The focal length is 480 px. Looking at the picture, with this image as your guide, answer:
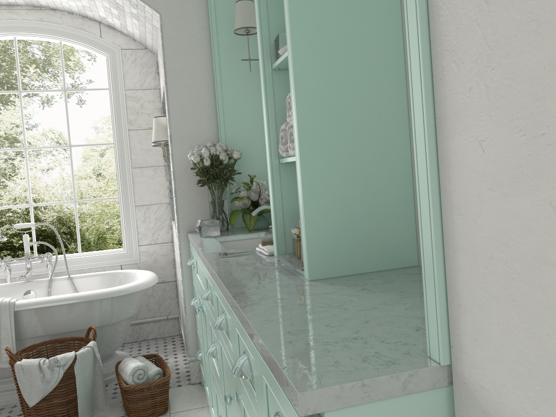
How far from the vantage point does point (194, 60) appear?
3.53m

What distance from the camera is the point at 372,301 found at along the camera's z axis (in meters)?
1.41

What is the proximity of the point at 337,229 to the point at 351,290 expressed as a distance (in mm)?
267

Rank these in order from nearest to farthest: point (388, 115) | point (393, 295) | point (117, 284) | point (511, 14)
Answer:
point (511, 14) < point (393, 295) < point (388, 115) < point (117, 284)

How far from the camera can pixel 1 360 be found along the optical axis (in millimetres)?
3367

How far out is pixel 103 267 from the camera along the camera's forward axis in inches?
181

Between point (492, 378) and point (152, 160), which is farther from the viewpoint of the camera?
point (152, 160)

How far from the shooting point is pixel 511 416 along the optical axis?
31.3 inches

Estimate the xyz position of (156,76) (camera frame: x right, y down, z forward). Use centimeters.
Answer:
(-118, -128, 463)

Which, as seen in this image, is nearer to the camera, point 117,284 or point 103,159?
point 117,284

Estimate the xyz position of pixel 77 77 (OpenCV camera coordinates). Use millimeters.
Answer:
(-3837, -2507, 9142)

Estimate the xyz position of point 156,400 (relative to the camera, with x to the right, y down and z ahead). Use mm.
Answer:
(-790, 1251, 3195)

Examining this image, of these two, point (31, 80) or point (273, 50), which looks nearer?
point (273, 50)

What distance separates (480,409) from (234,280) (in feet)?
3.60

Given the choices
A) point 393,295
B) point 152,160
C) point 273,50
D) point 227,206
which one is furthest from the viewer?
point 152,160

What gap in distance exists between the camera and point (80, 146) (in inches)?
178

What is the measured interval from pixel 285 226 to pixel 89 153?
26.5 feet

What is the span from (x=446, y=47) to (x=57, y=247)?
9.56 metres

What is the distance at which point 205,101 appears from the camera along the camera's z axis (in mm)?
3570

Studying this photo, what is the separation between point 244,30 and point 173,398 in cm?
267

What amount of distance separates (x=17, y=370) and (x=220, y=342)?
5.39 feet

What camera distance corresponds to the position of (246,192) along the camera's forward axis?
3.38 metres

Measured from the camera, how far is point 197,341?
358 centimetres
